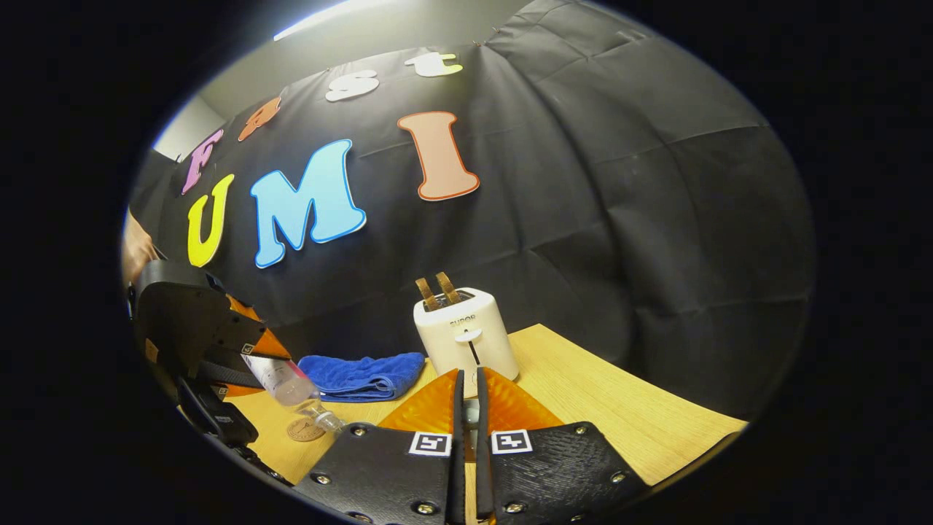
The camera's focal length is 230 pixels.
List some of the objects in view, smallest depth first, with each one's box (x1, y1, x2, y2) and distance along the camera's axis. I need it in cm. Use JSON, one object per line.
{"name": "white toaster", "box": [413, 287, 519, 398], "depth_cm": 28.7}
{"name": "blue towel", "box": [298, 352, 425, 402], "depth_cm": 35.7}
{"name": "blue letter M", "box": [251, 139, 366, 268], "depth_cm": 46.1}

